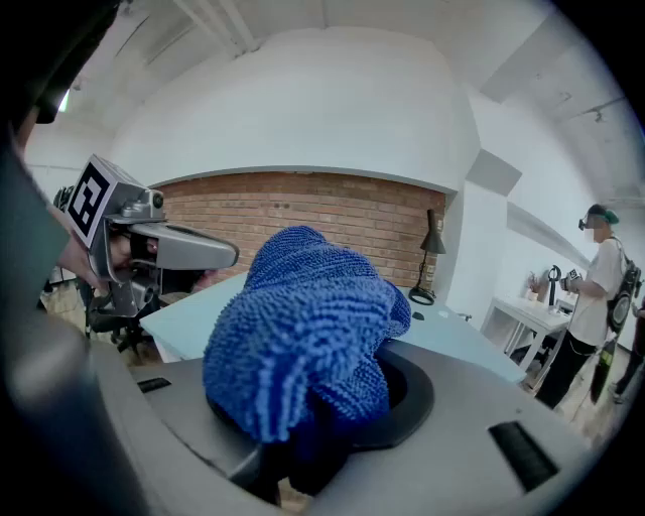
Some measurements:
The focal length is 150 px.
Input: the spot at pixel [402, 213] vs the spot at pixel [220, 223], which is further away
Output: the spot at pixel [220, 223]
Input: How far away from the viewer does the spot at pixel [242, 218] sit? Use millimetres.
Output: 1028 mm
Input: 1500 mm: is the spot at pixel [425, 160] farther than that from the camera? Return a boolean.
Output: false
